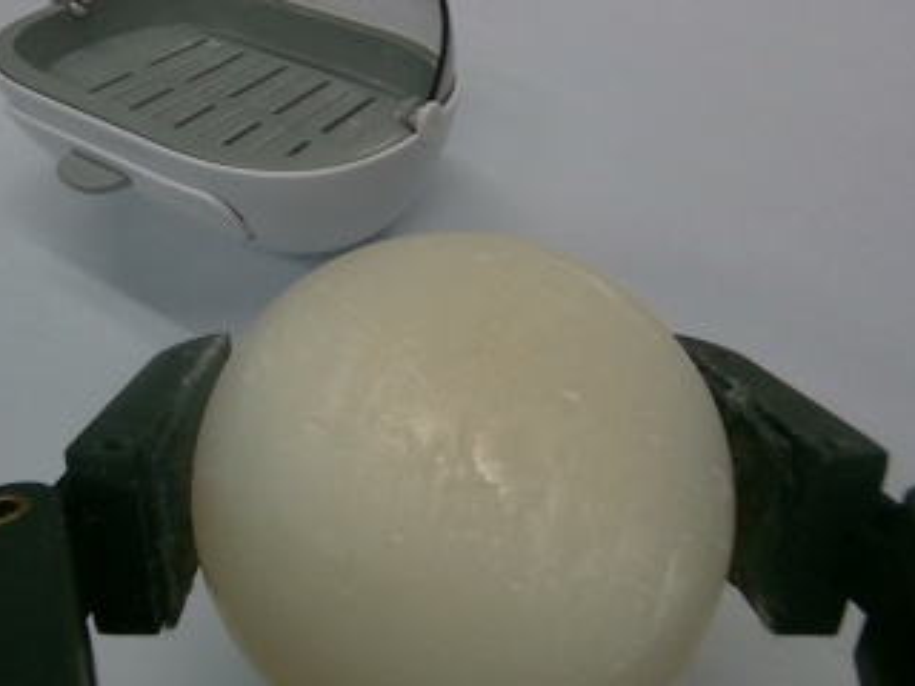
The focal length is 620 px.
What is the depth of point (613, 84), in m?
0.214
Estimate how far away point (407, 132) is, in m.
0.153
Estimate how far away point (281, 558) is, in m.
0.068
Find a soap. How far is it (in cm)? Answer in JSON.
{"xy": [464, 478], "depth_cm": 6.7}
